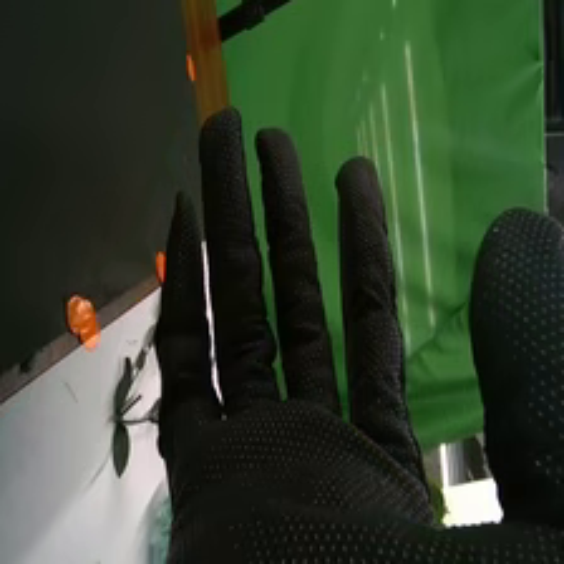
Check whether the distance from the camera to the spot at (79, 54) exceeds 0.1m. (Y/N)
Y

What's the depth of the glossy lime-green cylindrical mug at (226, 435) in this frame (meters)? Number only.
no glossy lime-green cylindrical mug in this image

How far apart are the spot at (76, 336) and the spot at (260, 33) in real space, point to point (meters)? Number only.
1.28

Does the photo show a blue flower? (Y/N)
N

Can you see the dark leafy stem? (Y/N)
Y

